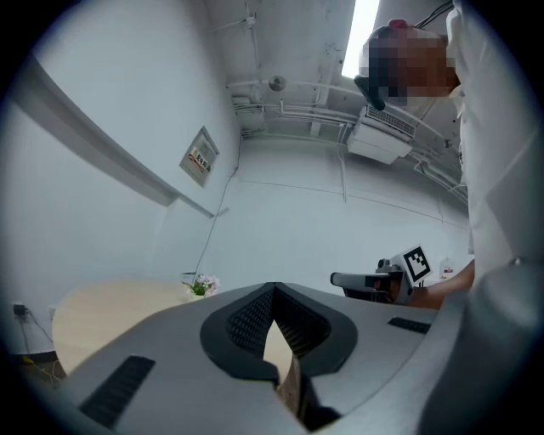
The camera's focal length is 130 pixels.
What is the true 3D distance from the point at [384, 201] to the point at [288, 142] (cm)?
196.9 centimeters
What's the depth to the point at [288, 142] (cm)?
211.4 centimeters
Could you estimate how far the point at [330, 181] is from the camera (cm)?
186.4 centimeters
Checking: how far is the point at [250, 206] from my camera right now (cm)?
180.9 centimeters
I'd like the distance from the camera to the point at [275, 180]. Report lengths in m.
1.913 meters
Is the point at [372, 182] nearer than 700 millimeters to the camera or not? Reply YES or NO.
NO
